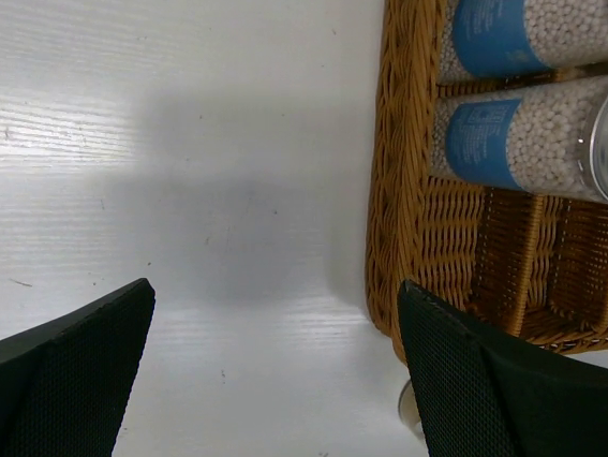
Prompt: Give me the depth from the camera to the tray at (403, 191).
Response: 25.6 cm.

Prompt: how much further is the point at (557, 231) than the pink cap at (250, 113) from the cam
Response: Can't see any pink cap.

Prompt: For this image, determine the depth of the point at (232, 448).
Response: 31.9 cm.

